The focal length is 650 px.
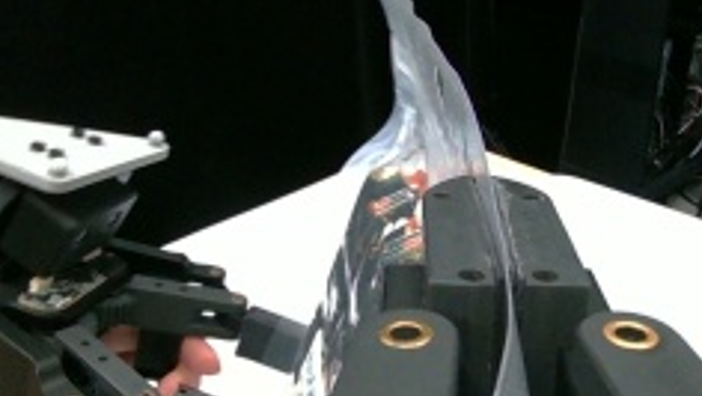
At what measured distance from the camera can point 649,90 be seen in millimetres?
1637

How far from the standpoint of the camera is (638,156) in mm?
1709

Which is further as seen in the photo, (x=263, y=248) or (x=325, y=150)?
(x=325, y=150)

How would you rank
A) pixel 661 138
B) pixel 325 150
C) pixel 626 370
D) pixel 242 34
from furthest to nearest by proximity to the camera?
pixel 661 138, pixel 325 150, pixel 242 34, pixel 626 370

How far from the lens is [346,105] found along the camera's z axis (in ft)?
4.905

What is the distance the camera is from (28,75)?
43.71 inches

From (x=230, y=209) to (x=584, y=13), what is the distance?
35.14 inches

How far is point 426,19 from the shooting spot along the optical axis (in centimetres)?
155.2

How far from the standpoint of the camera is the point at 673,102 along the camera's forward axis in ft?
5.997

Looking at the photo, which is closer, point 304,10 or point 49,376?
point 49,376

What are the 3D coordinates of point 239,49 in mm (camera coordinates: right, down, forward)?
(-214, -292, 1308)

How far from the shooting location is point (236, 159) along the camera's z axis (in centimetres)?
136.9

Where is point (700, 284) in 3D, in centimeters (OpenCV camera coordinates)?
(25.6, 6.3, 44.6)

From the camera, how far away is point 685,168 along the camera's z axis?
1856mm

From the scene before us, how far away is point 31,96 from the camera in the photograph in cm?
112.2

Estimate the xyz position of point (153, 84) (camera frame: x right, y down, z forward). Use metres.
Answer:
(-0.355, -0.206, 1.227)

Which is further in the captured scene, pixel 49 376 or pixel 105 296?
pixel 105 296

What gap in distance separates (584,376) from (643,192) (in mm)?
1872

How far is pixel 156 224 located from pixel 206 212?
4.07 inches

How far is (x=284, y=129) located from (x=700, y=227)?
3.335 feet

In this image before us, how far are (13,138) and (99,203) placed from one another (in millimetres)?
35

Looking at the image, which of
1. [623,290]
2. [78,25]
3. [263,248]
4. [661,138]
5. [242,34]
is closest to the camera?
[623,290]

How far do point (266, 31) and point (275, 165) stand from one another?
282 mm
